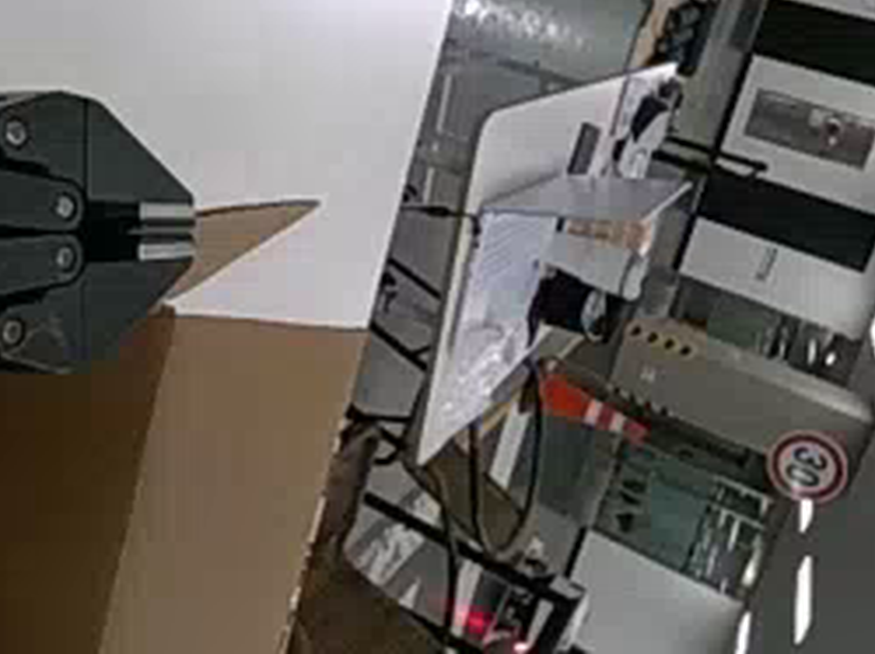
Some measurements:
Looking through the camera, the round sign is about 460 cm away.
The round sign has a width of 44 cm.
